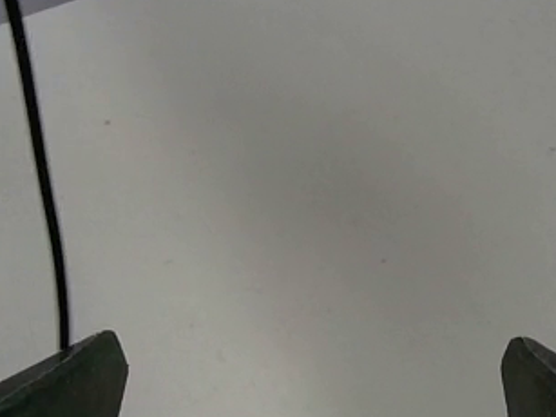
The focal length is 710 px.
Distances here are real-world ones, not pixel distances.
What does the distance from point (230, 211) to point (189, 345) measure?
131 mm

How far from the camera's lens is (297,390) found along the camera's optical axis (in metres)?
0.464

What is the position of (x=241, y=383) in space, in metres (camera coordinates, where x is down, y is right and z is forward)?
(0.118, -0.024, 0.475)

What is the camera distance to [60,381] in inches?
4.64

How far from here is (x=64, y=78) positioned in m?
0.766

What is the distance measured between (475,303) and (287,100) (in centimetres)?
28.9

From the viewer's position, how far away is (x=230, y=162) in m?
0.636

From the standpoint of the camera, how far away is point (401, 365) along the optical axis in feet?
1.525

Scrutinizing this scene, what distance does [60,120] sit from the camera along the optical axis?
71.6 centimetres

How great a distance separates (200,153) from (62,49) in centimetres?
25.6

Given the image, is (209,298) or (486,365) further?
(209,298)

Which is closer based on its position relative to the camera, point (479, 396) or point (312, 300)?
point (479, 396)

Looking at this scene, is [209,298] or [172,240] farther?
[172,240]

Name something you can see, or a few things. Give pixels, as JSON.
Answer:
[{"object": "cord", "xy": [22, 62]}]

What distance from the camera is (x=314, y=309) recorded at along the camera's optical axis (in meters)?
0.509

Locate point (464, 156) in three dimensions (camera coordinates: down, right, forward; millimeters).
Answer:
(-43, 158, 595)

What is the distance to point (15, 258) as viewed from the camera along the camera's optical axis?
0.593 metres

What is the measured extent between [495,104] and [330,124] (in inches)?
5.90
